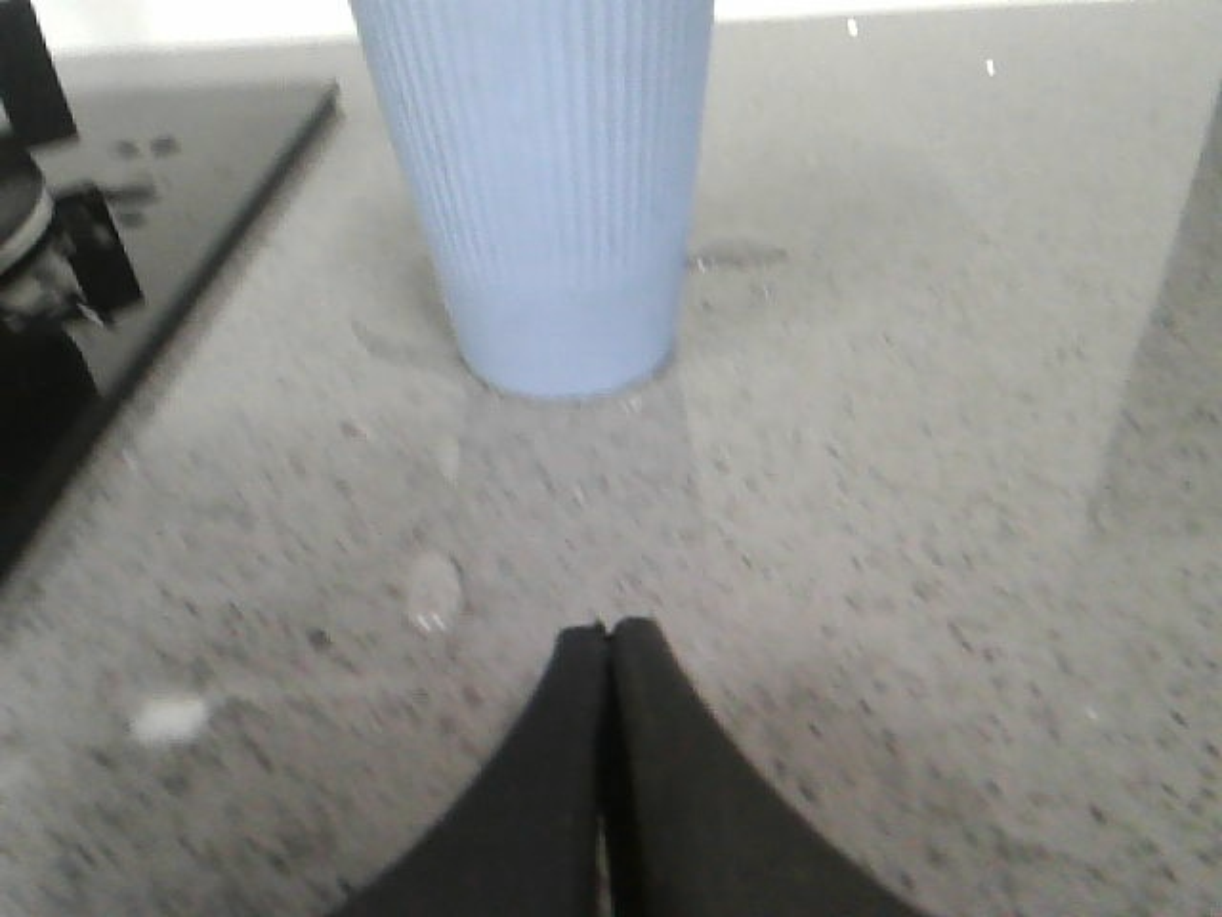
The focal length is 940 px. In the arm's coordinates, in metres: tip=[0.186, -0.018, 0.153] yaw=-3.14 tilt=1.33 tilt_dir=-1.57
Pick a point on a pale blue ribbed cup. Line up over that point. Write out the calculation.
Pale blue ribbed cup: at (545, 119)
Going straight down, the gripper lands at: (630, 890)
Gap right in the picture ≈ -0.014 m
Gap up in the picture ≈ 0.101 m
Picture right, in the arm's axes = (cos(yaw), sin(yaw)) = (cos(-3.14), sin(-3.14)) = (-1.000, -0.002)
Picture up, in the arm's axes = (-sin(yaw), cos(yaw)) = (0.002, -1.000)
Move = gap right × picture right + gap up × picture up = -0.014 × (-1.000, -0.002) + 0.101 × (0.002, -1.000) = (0.014, -0.101) m
Target = tip + move = (0.186, -0.018) + (0.014, -0.101) = (0.200, -0.119) m
Distance to move = √(0.014² + (-0.101)²) = 0.102 m
Lined up before the move (within 0.02 m)? 0.102 ≥ 0.02, so no
